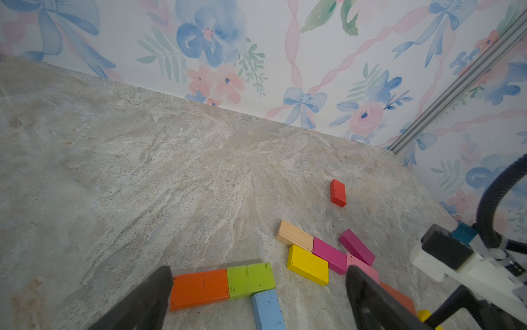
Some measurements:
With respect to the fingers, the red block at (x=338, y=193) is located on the right.
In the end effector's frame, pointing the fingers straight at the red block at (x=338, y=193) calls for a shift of 17.0 cm to the right and 13.8 cm down.
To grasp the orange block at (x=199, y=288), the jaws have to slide left.
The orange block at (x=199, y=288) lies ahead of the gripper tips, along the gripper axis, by 6.0 cm.
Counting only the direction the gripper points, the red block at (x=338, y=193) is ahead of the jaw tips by 27.0 cm.
